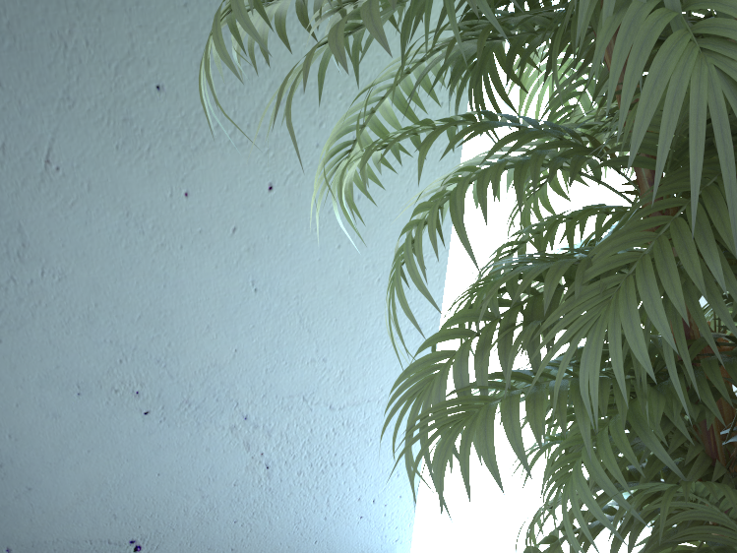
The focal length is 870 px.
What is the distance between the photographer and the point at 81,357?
1845 mm

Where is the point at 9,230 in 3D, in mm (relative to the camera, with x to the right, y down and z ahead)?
(-650, -82, 1614)

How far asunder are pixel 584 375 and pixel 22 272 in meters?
1.28

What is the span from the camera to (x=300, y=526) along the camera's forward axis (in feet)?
8.08

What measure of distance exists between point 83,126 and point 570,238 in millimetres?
902

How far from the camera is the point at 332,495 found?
7.93 feet

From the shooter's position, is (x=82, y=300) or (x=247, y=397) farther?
(x=247, y=397)

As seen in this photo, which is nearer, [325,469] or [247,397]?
[247,397]

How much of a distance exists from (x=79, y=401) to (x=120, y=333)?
0.68 feet

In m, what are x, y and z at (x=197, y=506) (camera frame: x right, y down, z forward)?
(-0.44, 0.60, 2.26)

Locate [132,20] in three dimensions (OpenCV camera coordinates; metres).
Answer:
(-0.38, -0.42, 1.45)

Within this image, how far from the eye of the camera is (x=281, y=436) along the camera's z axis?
2.20m

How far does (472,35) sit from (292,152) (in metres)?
0.81

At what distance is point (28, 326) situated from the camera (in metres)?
1.76

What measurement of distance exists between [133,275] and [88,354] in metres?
0.22

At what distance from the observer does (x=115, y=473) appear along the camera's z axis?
209 cm

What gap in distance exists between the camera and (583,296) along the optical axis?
74cm

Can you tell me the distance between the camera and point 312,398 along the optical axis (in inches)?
84.4

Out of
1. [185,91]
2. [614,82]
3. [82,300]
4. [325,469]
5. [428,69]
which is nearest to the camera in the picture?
[614,82]

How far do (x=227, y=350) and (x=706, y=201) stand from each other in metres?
1.38

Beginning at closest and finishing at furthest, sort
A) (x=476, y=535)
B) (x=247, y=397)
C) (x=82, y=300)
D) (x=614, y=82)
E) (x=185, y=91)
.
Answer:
1. (x=614, y=82)
2. (x=185, y=91)
3. (x=82, y=300)
4. (x=247, y=397)
5. (x=476, y=535)

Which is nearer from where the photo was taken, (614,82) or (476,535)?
(614,82)

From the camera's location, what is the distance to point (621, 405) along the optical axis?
2.52ft
